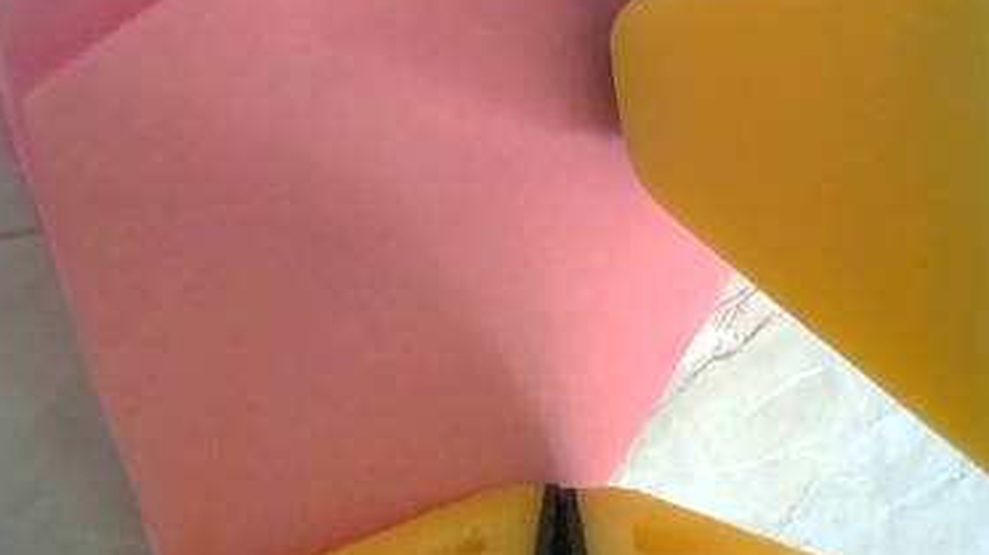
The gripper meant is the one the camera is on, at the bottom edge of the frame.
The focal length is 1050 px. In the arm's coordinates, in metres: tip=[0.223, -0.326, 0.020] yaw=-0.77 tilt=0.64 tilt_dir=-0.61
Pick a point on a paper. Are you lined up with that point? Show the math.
Paper: at (381, 35)
Going straight down, the gripper lands at: (537, 517)
Error right in the image ≈ -0.013 m
Error up in the image ≈ 0.048 m
Image right, in the arm's axes = (cos(yaw), sin(yaw)) = (cos(-0.77), sin(-0.77)) = (0.718, -0.696)
Image up, in the arm's axes = (-sin(yaw), cos(yaw)) = (0.696, 0.718)
Move = error right × image right + error up × image up = -0.013 × (0.718, -0.696) + 0.048 × (0.696, 0.718) = (0.024, 0.044) m
Target = tip + move = (0.223, -0.326) + (0.024, 0.044) = (0.247, -0.282) m
Length of the move = √(0.024² + 0.044²) = 0.050 m
Lined up (within 0.02 m)? 0.050 ≥ 0.02, so no
